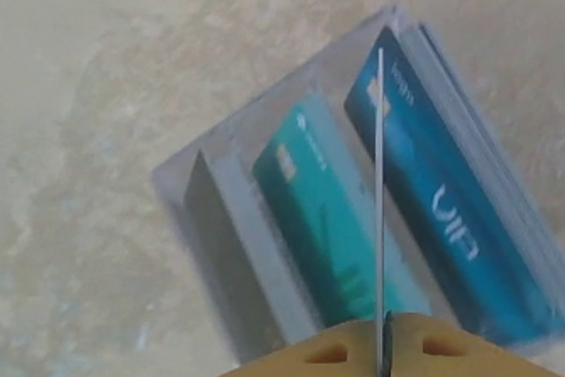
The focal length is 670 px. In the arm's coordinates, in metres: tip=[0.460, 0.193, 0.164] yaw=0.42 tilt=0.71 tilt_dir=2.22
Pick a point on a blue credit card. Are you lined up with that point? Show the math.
Blue credit card: pixel (498, 300)
Where the gripper would land, going straight down: (454, 304)
Error right in the image ~ 0.012 m
Error up in the image ~ 0.001 m
Image right, in the arm's axes = (cos(yaw), sin(yaw)) = (cos(0.42), sin(0.42)) = (0.913, 0.408)
Image up, in the arm's axes = (-sin(yaw), cos(yaw)) = (-0.408, 0.913)
Move = error right * image right + error up * image up = 0.012 * (0.913, 0.408) + 0.001 * (-0.408, 0.913) = (0.011, 0.006) m
Goal = tip + move = (0.460, 0.193) + (0.011, 0.006) = (0.471, 0.199) m
Length of the move = sqrt(0.011**2 + 0.006**2) = 0.013 m
Lined up (within 0.02 m)? 0.013 < 0.02, so yes
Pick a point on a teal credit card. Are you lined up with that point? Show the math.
Teal credit card: pixel (322, 205)
Where the gripper would land, going straight down: (454, 304)
Error right in the image ~ -0.041 m
Error up in the image ~ 0.028 m
Image right, in the arm's axes = (cos(yaw), sin(yaw)) = (cos(0.42), sin(0.42)) = (0.913, 0.408)
Image up, in the arm's axes = (-sin(yaw), cos(yaw)) = (-0.408, 0.913)
Move = error right * image right + error up * image up = -0.041 * (0.913, 0.408) + 0.028 * (-0.408, 0.913) = (-0.049, 0.009) m
Goal = tip + move = (0.460, 0.193) + (-0.049, 0.009) = (0.411, 0.202) m
Length of the move = sqrt((-0.049)**2 + 0.009**2) = 0.050 m
Lined up (within 0.02 m)? 0.050 >= 0.02, so no
